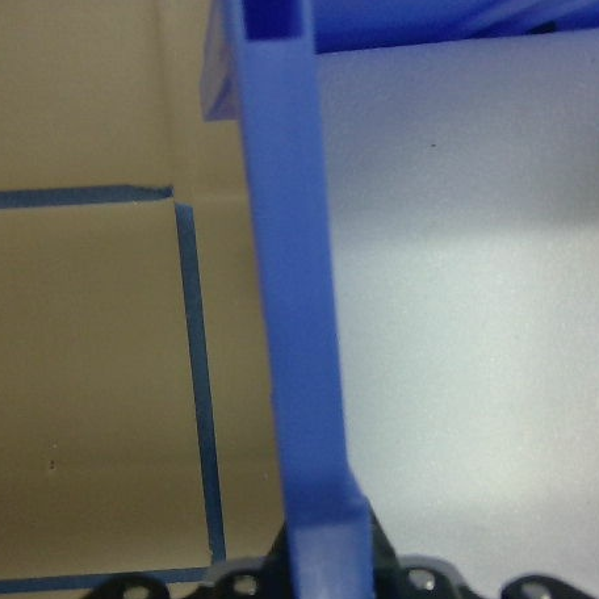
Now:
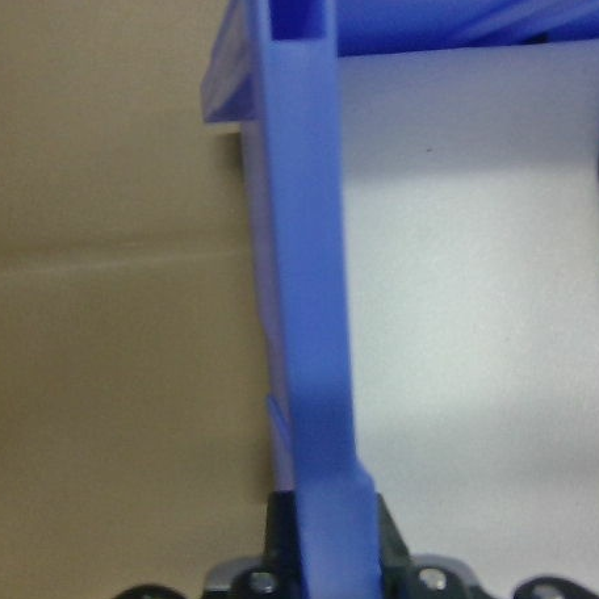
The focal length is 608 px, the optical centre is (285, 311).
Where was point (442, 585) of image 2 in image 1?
on the gripper
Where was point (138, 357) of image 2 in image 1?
out of view
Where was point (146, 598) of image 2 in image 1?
on the gripper
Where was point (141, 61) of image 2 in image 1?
out of view
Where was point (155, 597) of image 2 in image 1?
on the gripper
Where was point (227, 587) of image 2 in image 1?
on the gripper
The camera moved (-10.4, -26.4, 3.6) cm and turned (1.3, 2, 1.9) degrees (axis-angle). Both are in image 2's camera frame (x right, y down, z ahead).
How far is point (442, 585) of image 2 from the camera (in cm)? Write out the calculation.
Same point in image 1: it moves with the camera, so can't triangulate
Depth by eye: about 11.5 cm
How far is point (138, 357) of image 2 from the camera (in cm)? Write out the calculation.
Same point in image 1: out of view, so can't triangulate
Depth by eye: about 26.1 cm
